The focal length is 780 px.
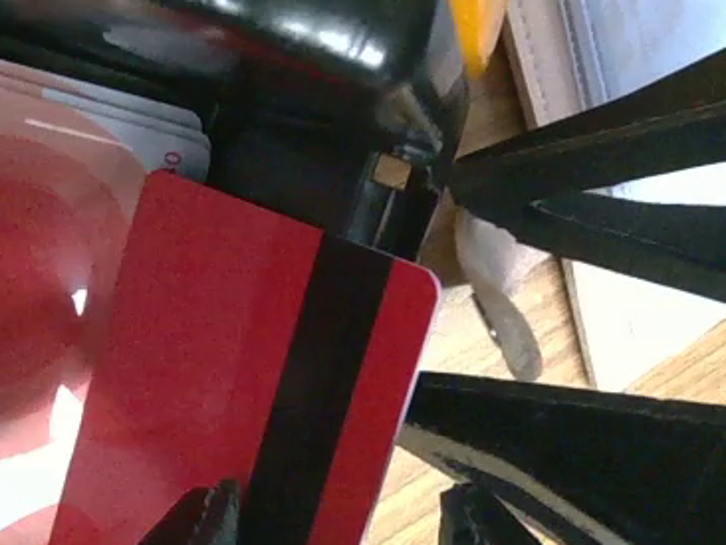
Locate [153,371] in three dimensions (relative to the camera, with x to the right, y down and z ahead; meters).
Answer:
(-0.029, 0.014, 0.108)

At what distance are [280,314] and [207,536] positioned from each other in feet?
0.087

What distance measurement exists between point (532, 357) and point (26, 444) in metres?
0.097

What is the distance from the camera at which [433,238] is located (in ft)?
0.499

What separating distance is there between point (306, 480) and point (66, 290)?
48mm

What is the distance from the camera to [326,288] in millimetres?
90

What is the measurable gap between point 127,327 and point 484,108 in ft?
0.262

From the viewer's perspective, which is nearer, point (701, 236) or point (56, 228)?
point (56, 228)

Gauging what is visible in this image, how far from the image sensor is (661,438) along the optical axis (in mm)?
84

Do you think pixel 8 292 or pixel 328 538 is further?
pixel 8 292

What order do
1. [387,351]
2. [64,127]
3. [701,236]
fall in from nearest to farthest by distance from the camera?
1. [387,351]
2. [64,127]
3. [701,236]

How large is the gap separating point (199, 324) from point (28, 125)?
0.035 meters

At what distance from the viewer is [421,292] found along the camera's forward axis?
7.9 cm

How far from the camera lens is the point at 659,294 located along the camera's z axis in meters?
0.183

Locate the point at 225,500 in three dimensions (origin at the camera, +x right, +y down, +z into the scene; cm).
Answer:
(-1.6, 2.6, 8.9)

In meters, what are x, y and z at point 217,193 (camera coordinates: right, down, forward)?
(-0.019, -0.010, 0.102)

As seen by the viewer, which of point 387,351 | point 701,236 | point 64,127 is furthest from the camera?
point 701,236

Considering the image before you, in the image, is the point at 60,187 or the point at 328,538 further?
the point at 60,187

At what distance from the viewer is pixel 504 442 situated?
0.098 m

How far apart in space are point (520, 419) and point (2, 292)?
0.072m

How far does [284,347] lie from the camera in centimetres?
9.3

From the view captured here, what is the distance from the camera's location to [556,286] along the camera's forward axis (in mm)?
171

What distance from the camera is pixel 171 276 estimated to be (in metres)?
0.108
